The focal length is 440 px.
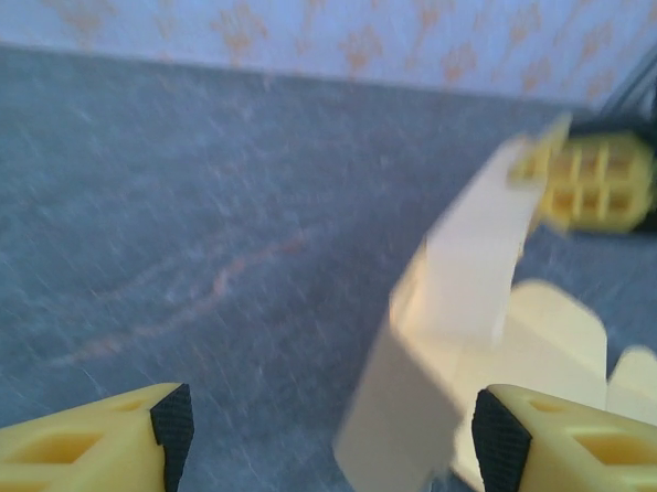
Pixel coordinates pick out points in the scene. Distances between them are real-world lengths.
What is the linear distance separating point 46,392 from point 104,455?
0.607 ft

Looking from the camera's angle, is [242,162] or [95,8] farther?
[95,8]

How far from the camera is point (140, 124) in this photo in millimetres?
359

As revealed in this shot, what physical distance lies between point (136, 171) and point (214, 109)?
0.372 feet

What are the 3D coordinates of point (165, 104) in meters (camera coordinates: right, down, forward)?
(-0.146, -0.127, 0.386)

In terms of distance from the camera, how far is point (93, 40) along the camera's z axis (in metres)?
0.406

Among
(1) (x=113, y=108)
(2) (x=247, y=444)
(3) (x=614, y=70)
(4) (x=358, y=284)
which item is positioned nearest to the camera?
(2) (x=247, y=444)

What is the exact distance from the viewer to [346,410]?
0.813 ft

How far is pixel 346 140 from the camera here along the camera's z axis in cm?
43.0

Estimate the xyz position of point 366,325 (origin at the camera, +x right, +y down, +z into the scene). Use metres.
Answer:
(0.025, 0.053, 0.290)

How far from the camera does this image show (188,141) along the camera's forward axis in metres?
0.361

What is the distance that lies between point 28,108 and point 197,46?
0.575ft

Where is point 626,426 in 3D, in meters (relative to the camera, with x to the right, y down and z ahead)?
(0.049, 0.030, 0.071)

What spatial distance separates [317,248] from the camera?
323 millimetres

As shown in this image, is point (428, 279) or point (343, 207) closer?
point (428, 279)

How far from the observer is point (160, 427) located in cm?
7.9

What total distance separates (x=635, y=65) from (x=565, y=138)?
65.2 cm

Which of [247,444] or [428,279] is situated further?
[247,444]

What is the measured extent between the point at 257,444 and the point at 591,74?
0.718 m

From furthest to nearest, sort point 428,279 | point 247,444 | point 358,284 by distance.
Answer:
point 358,284
point 247,444
point 428,279

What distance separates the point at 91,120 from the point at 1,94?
6.8 cm

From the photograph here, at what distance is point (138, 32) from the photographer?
0.413 metres

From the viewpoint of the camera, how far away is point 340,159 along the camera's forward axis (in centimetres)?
40.7
